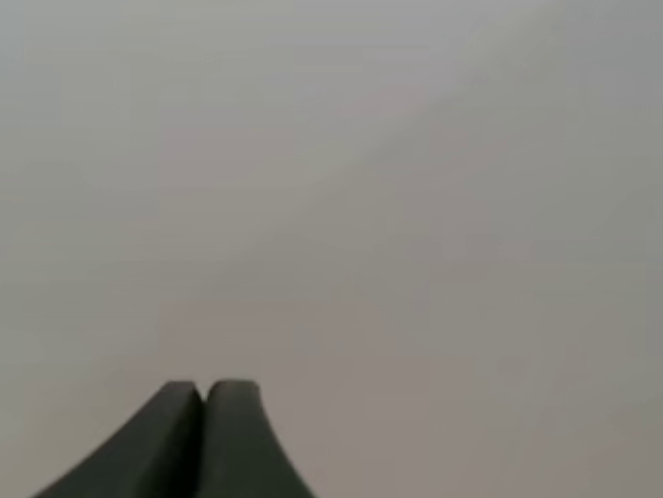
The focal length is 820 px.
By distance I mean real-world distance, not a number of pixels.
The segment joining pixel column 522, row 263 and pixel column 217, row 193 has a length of 18 centimeters.
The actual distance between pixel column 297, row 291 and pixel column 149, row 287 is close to 9 centimeters.
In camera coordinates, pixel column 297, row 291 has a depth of 50 centimeters.
